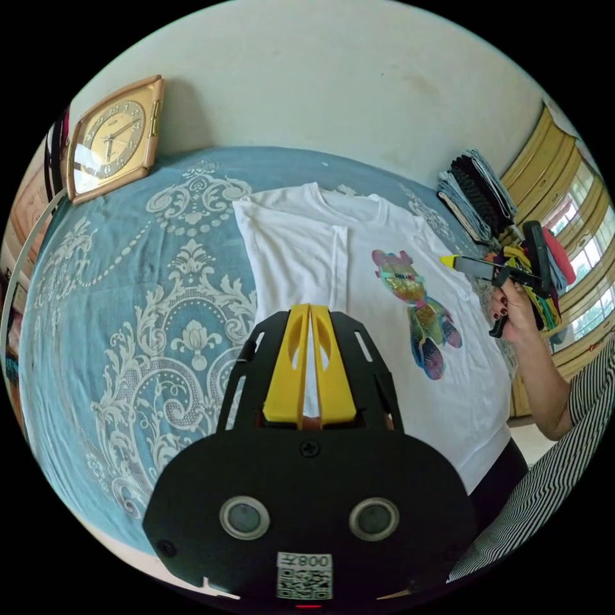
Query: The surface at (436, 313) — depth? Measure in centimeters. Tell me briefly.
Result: Maybe 29.2 cm.
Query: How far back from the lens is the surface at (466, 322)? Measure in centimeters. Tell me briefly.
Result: Depth: 31.0 cm.
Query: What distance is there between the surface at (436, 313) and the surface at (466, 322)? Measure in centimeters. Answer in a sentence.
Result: They're about 11.1 cm apart.
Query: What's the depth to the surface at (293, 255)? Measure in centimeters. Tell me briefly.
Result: Maybe 26.1 cm.
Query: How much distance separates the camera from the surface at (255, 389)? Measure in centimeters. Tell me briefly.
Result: Depth: 6.8 cm.
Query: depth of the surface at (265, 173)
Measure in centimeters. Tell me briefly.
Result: Close to 35.7 cm.
